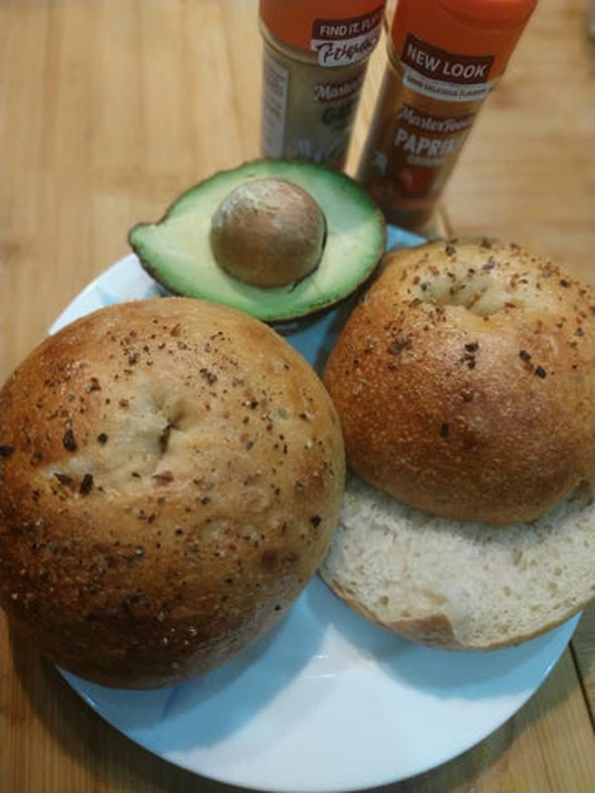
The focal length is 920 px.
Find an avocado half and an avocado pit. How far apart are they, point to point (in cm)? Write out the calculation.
Avocado half: pixel (268, 304), depth ~ 35.6 cm
Avocado pit: pixel (268, 233), depth ~ 34.4 cm
Offset in the image plane ~ 2.5 cm
Depth offset = 35.6 - 34.4 = 1.2 cm
Distance = sqrt(offset in the image plane**2 + depth offset**2) = sqrt(2.5**2 + 1.2**2) = 2.8 cm
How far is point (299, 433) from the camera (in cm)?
30.5
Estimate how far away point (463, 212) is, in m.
0.452
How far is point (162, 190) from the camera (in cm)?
44.7
